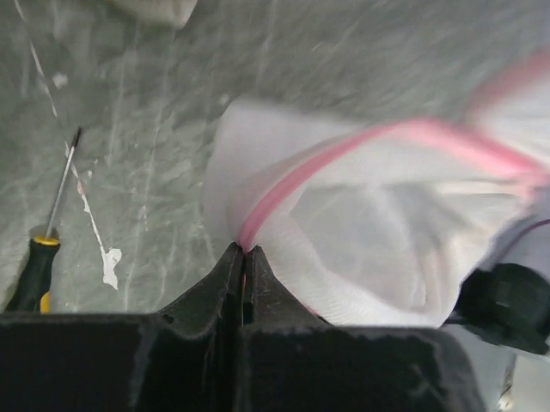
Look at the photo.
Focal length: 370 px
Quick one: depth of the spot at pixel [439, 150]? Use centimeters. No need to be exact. 20 centimetres
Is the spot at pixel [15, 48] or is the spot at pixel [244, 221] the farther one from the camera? the spot at pixel [15, 48]
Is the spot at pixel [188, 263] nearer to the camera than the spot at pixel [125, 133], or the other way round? the spot at pixel [125, 133]
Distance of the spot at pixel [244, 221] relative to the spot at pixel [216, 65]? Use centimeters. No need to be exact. 17 centimetres
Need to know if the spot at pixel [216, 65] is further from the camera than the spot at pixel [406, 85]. no
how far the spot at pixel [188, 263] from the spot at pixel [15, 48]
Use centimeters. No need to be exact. 19 centimetres
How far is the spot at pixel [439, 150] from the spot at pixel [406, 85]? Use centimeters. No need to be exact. 22 centimetres
